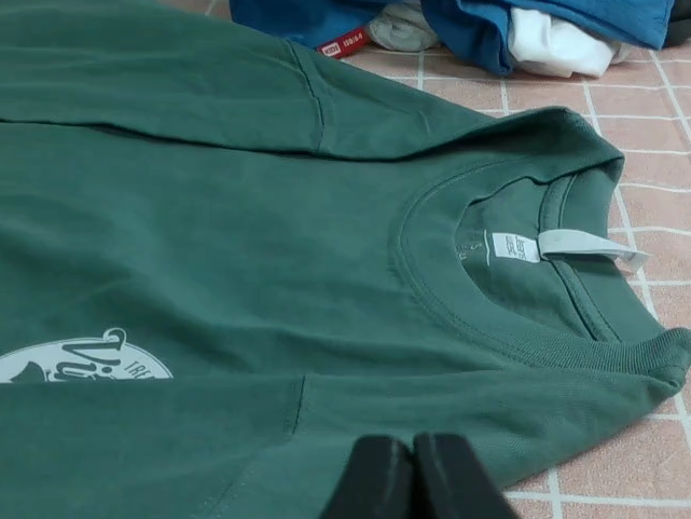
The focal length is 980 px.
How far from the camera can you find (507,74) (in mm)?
575

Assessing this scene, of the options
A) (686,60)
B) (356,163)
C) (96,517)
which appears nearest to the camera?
(96,517)

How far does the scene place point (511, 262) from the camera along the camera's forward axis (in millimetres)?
413

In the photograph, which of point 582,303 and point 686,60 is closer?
point 582,303

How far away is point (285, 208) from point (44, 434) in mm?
161

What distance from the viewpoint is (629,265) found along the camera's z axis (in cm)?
41.8

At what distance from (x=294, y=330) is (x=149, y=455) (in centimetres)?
7.8

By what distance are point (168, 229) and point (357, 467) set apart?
0.347 meters

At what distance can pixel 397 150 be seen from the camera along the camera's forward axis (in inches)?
19.60

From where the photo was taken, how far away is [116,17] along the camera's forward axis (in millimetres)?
576

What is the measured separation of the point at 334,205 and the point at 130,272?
0.102 metres

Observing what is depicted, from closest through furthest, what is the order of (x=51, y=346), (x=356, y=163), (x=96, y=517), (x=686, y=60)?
(x=96, y=517)
(x=51, y=346)
(x=356, y=163)
(x=686, y=60)

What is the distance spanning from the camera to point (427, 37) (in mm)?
592

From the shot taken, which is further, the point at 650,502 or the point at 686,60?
the point at 686,60

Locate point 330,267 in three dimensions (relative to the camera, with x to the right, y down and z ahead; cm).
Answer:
(-0.6, 0.3, 41.8)

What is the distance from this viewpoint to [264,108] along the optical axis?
1.729ft

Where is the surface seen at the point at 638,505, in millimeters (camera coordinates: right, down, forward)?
(94, 79, 311)

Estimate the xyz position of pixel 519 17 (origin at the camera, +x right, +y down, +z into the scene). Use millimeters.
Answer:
(97, -136, 545)

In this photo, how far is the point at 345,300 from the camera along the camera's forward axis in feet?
1.312

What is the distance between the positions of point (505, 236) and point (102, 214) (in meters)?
0.180

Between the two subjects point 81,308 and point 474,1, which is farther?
point 474,1

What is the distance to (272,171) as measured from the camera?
1.586ft

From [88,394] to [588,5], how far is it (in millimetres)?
360
